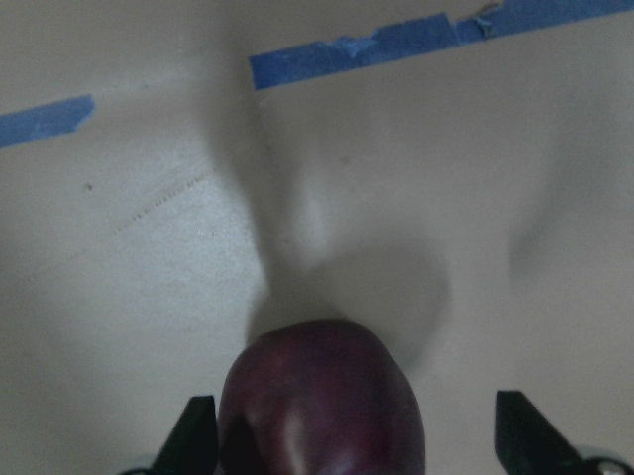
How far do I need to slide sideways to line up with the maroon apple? left by 1.2 cm
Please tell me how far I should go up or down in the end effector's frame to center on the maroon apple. up by 1.0 cm
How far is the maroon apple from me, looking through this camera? 14.1 cm
